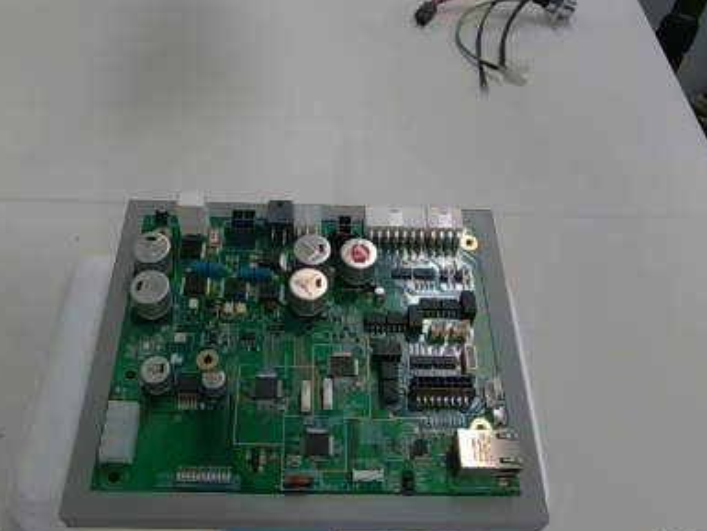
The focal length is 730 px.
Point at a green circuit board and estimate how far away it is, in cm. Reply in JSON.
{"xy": [388, 381], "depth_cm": 31.5}
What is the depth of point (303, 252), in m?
0.340
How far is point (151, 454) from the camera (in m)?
0.292
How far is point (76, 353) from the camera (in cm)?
35.0
